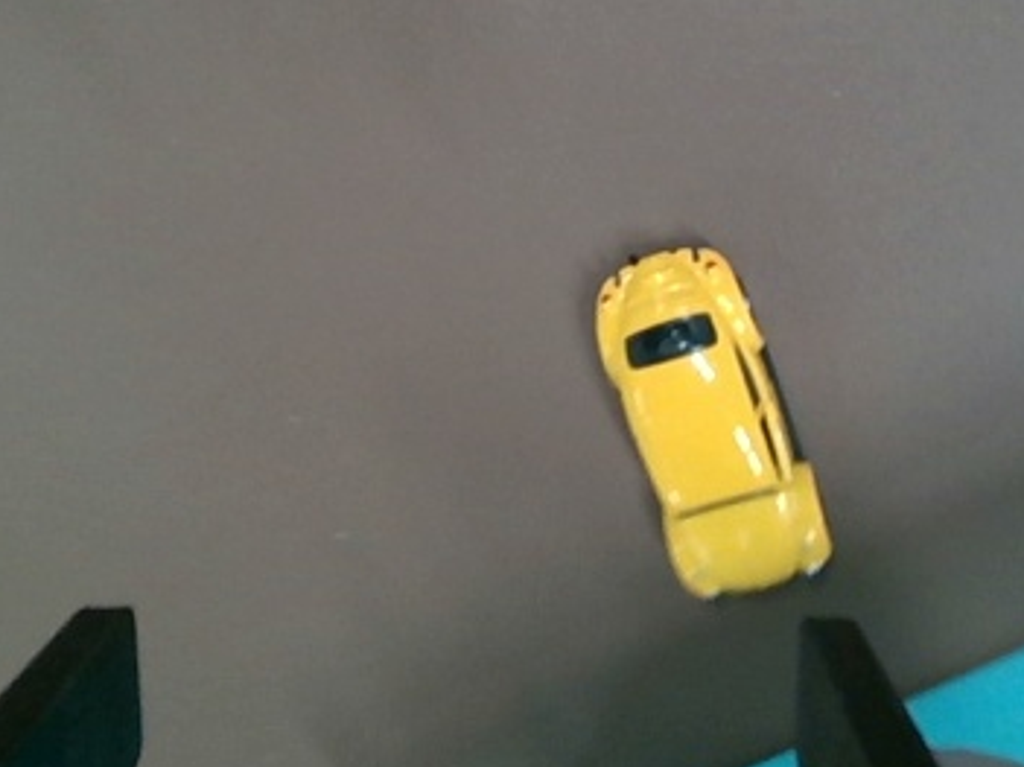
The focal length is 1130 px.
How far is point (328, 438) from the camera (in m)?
0.367
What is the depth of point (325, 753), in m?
0.388
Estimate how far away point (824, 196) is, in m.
0.327
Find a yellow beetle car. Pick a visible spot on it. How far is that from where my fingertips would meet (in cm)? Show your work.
Where the fingertips would meet: at (478, 640), depth ~ 16.4 cm
Yellow beetle car: at (678, 333), depth ~ 31.3 cm
Forward = object depth - fingertip depth = 31.3 - 16.4 = 14.9 cm
Right of the fingertips ~ 4.6 cm
Down from the fingertips ~ -3.1 cm
Total distance = sqrt(forward**2 + right**2 + down**2) = sqrt(14.9**2 + 4.6**2 + (-3.1)**2) = 15.9 cm
